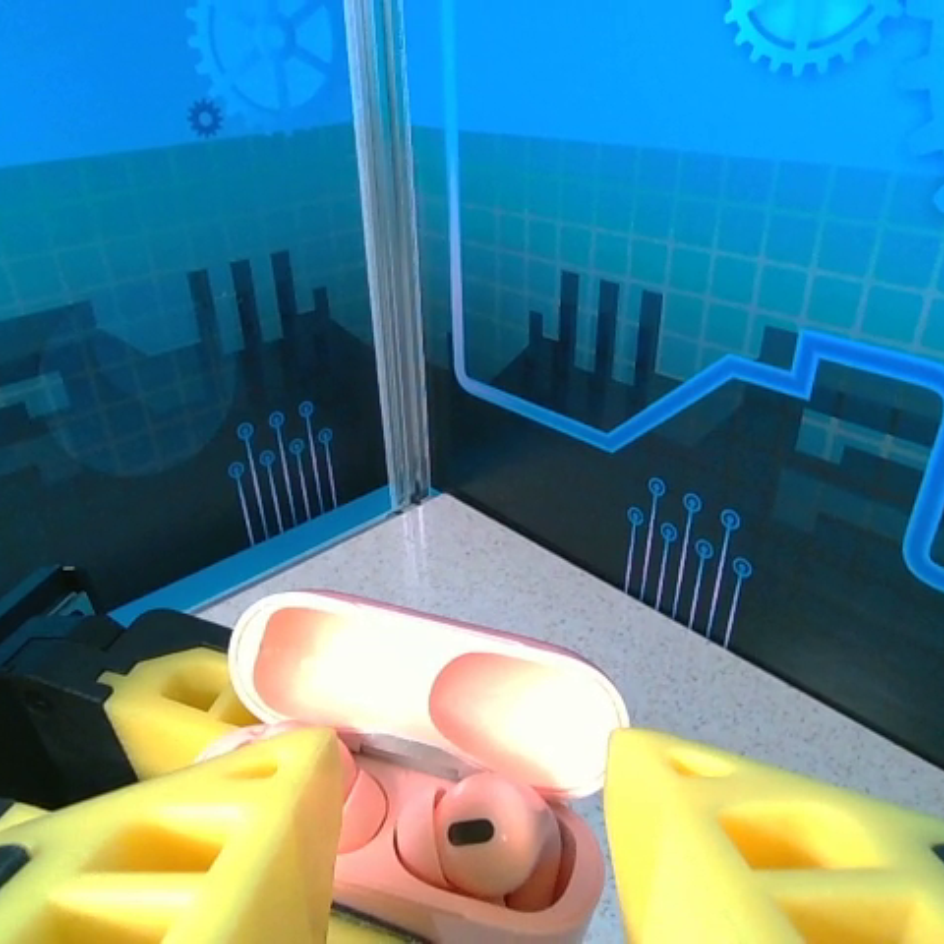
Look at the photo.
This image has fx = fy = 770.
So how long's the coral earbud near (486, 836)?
Estimated 0.023 m.
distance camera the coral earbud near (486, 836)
The coral earbud near (486, 836) sits about 0.102 m away.
